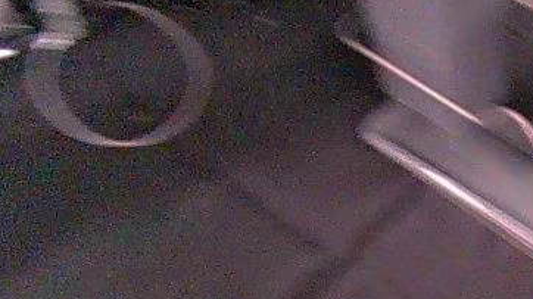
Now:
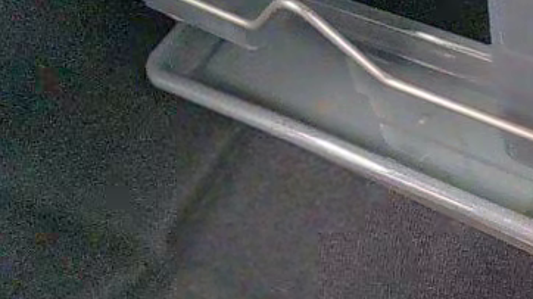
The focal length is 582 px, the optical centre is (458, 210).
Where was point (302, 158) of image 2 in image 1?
[456, 211]
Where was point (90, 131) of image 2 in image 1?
[307, 159]
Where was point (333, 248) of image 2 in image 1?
[468, 276]
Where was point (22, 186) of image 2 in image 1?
[254, 185]
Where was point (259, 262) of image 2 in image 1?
[414, 274]
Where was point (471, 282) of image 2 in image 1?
out of view
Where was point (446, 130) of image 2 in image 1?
out of view
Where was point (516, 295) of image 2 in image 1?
out of view
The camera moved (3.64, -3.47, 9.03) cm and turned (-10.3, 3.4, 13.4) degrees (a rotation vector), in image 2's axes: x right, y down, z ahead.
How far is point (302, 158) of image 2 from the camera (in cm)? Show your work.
Same point in image 1: (456, 211)
Lens distortion: small
Corrected for the turn = (456, 211) rotated by (10.3, -3.4, -13.4) degrees = (409, 111)
Disparity in x = 409 - 302 = 107 px
Pixels from centre = 409 - 458 = -49 px
Depth = (focal length * move right - pixels from centre * move ahead) / disparity = (582 * 3.64 - (-49) * 9.03) / 107 = (2118.48 - (-442.47)) / 107 = 2560.95 / 107 = 23.9 cm
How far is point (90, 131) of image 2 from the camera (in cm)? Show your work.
Same point in image 1: (307, 159)
Lens distortion: small
Corrected for the turn = (307, 159) rotated by (10.3, -3.4, -13.4) degrees = (244, 93)
Disparity in x = 244 - 90 = 154 px
Pixels from centre = 244 - 458 = -214 px
Depth = (focal length * move right - pixels from centre * move ahead) / disparity = (582 * 3.64 - (-214) * 9.03) / 154 = (2118.48 - (-1932.42)) / 154 = 4050.9 / 154 = 26.3 cm
